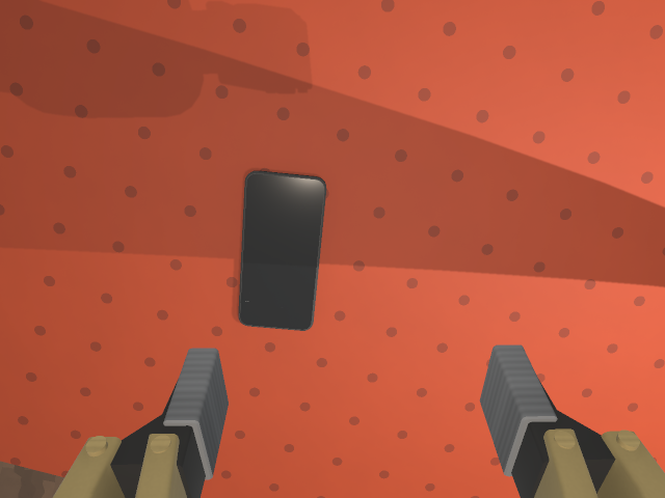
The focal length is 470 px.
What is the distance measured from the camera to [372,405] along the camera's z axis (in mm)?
467

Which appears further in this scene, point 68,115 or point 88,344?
point 88,344

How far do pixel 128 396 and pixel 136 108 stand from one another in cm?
27.4

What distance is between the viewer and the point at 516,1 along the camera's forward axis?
14.35 inches

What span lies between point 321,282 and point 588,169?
251 mm

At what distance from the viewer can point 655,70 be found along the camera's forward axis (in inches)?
14.98

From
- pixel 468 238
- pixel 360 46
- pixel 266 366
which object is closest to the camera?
pixel 360 46

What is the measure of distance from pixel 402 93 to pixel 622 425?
400 mm

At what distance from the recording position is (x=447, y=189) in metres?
0.406

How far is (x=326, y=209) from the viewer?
16.12 inches

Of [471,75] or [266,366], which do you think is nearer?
[471,75]

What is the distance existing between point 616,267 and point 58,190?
1.634ft

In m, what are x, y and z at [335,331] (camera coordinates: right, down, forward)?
(0.002, 0.078, 0.443)

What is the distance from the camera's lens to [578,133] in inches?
15.51

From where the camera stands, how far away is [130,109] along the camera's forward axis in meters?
0.383

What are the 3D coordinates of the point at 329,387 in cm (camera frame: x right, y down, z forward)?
(-0.3, 13.6, 46.1)

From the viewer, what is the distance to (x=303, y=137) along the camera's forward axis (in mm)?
392
